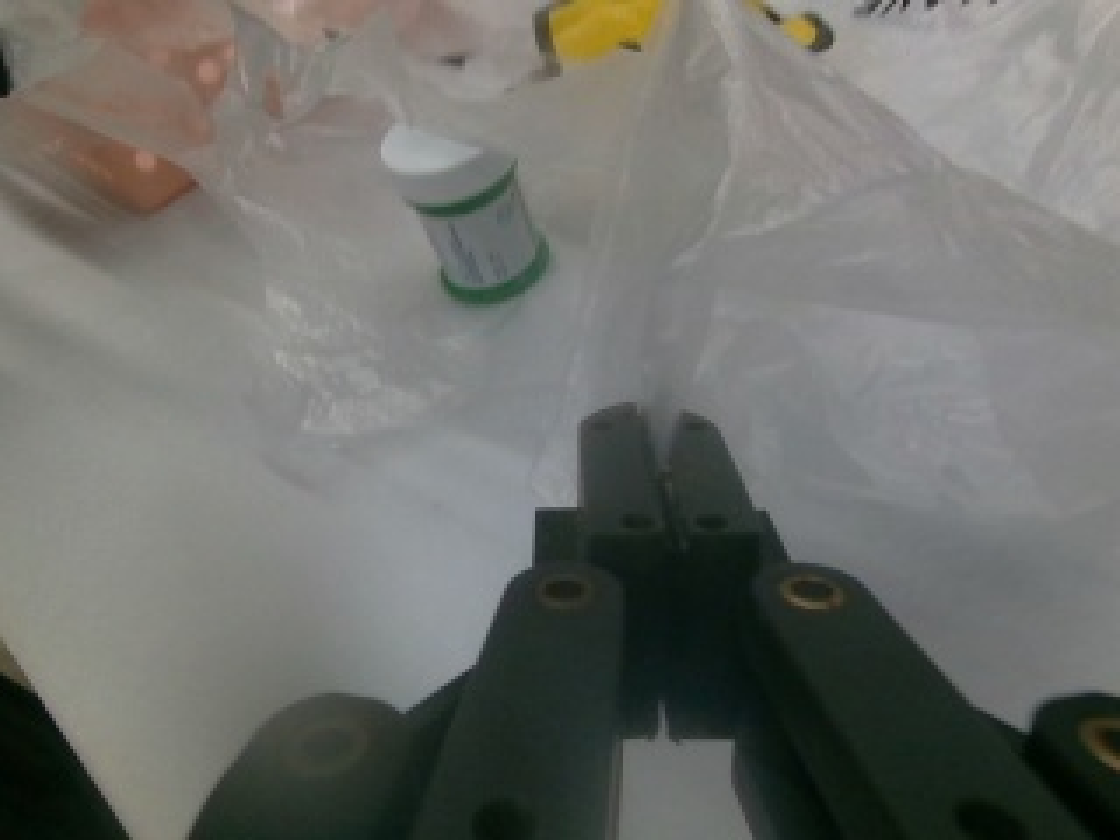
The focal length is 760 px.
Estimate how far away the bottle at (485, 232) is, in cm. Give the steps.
True size ≈ 5.5 cm
Edge pixels: (437, 135), (515, 292)
Apparent size = √((515 - 437)² + (292 - 135)²) = 175 px
Distance from the camera = focal length × true size / apparent size = 760 × 5.5 / 175 = 23.9 cm
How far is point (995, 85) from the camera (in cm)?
25.0
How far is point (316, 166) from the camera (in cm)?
32.8
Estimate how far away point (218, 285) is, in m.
0.300
